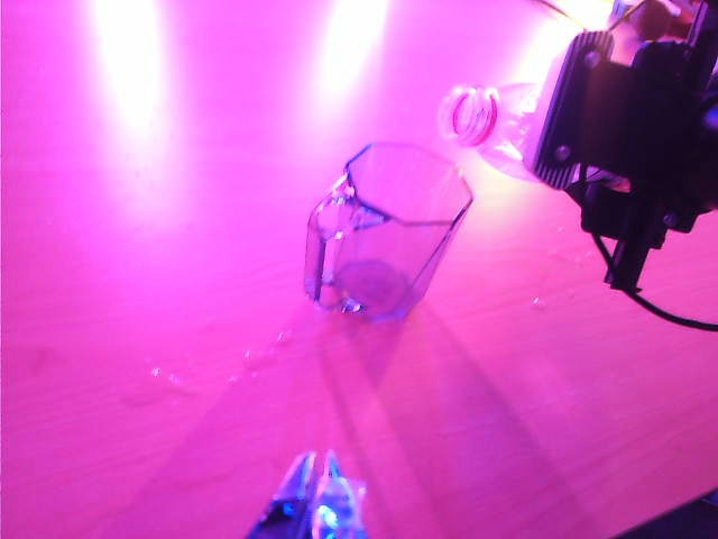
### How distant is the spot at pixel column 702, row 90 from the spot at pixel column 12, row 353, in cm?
Roughly 41.2 cm.

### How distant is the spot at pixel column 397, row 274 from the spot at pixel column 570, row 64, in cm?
Roughly 15.1 cm.

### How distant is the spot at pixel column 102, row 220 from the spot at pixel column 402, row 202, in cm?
Roughly 21.9 cm.

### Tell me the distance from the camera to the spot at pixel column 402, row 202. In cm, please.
Maybe 34.8 cm.

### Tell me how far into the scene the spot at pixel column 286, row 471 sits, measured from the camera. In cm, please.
About 28.1 cm.

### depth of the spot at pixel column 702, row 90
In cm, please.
It's 27.6 cm away.

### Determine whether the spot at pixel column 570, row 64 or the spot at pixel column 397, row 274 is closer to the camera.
The spot at pixel column 570, row 64 is closest.

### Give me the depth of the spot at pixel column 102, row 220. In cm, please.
Roughly 37.4 cm from the viewpoint.

